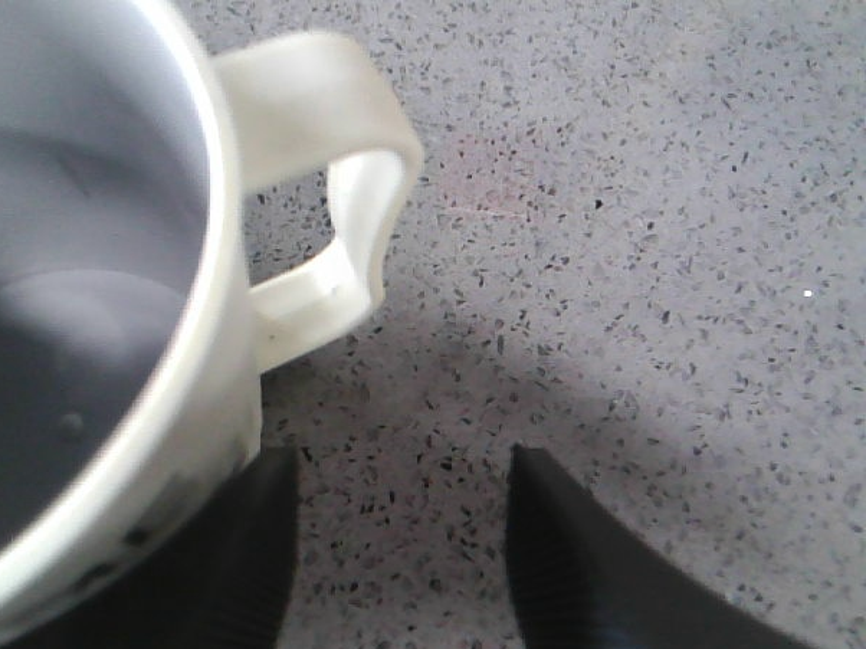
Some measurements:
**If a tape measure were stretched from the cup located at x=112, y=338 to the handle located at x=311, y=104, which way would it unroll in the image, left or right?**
right

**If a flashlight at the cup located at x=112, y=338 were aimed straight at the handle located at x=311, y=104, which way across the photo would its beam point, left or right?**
right

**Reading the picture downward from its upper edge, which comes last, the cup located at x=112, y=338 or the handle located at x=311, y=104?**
the cup

